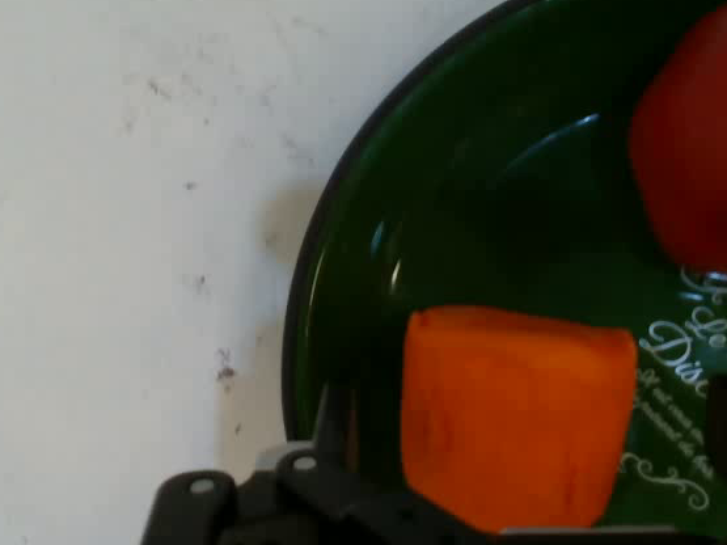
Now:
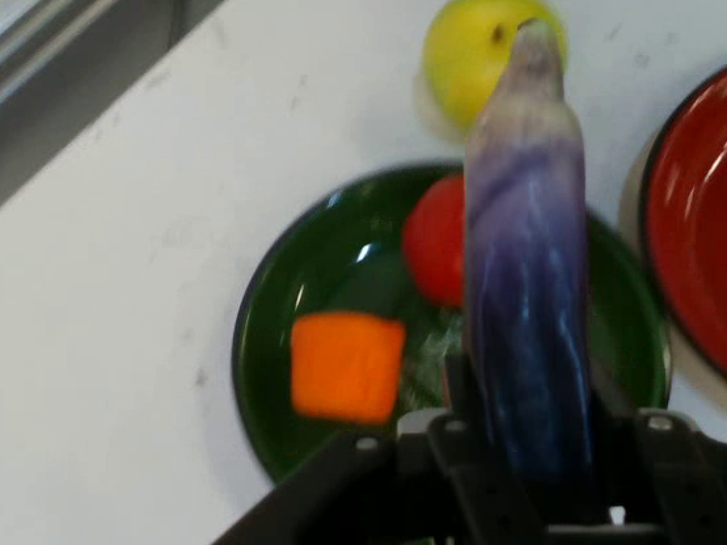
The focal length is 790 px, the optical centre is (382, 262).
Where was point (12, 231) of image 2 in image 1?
out of view
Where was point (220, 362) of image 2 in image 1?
[262, 338]
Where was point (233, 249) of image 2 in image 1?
[281, 117]
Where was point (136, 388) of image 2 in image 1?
[114, 374]
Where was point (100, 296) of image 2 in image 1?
[40, 195]
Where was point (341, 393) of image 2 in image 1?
[521, 503]
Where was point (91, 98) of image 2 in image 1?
out of view
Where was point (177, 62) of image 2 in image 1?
out of view
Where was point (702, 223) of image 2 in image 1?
out of view
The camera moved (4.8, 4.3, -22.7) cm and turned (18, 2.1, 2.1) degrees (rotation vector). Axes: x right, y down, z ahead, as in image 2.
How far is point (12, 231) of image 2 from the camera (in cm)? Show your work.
In image 1: out of view, so can't triangulate
Estimated depth ≈ 50.6 cm
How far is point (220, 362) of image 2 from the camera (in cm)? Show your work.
In image 1: (262, 338)
Lens distortion: small
With the camera's turn undone = (262, 338) rotated by (-18, -2.1, -2.1) degrees = (228, 612)
Disparity in y = 612 - 362 = 250 px
Pixels from centre = 612 - 262 = 350 px
Depth = (focal length * move down - pixels from centre * move ahead) / disparity = (790 * 4.3 - 350 * (-22.7)) / 250 = (3397 - (-7945)) / 250 = 11342 / 250 = 45.4 cm
